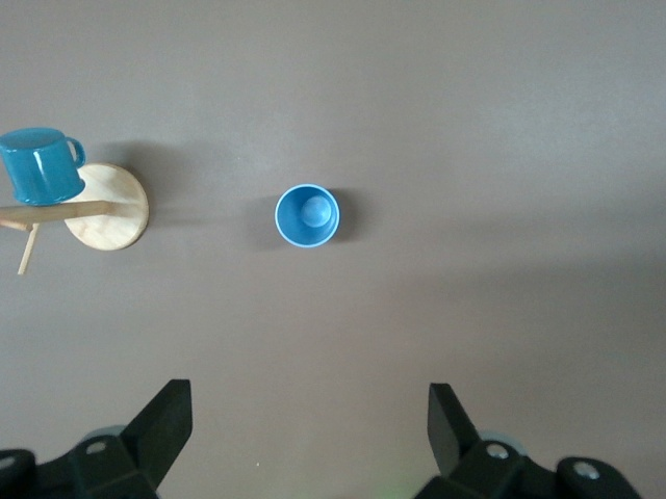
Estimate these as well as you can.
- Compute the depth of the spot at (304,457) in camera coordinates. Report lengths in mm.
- 669 millimetres
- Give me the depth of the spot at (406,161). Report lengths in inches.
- 22.8 inches
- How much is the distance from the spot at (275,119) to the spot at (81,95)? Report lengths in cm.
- 28.5 centimetres
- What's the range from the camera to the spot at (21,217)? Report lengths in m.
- 0.429 metres
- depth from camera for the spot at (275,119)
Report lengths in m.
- 0.576 metres
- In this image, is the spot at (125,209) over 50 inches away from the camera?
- No
